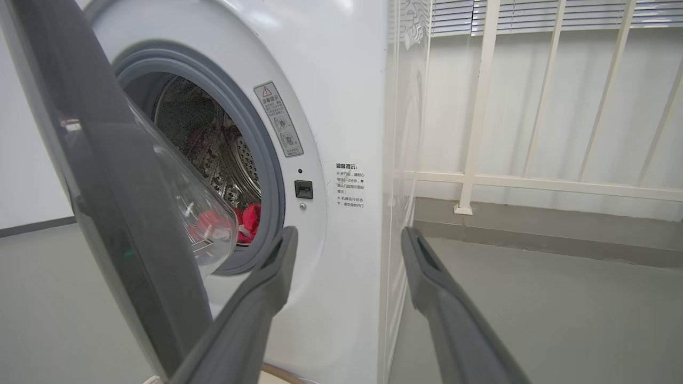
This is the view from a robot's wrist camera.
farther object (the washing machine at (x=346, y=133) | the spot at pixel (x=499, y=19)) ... spot at pixel (x=499, y=19)
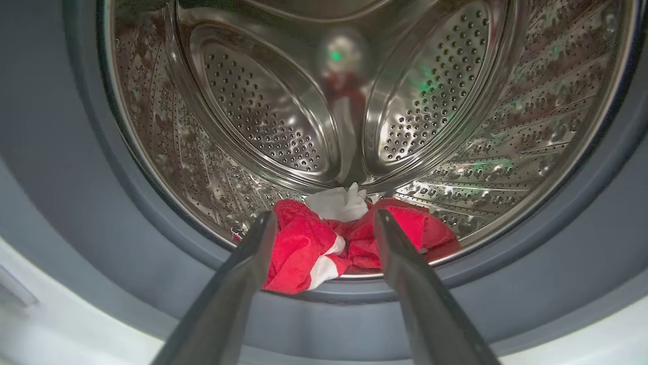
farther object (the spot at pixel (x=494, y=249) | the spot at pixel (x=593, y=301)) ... spot at pixel (x=494, y=249)
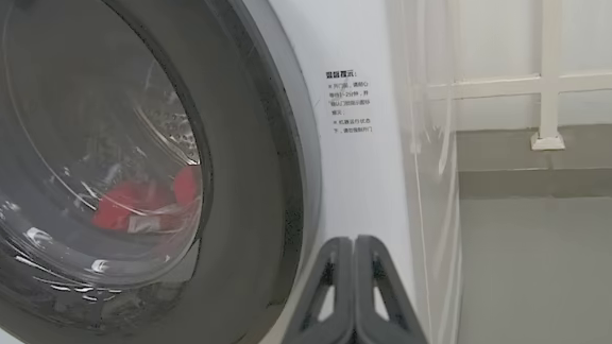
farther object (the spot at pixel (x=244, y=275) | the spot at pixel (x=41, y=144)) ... spot at pixel (x=41, y=144)
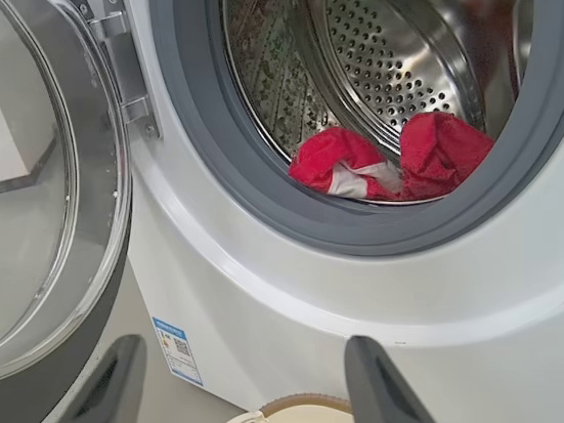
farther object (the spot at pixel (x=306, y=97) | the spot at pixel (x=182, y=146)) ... spot at pixel (x=306, y=97)
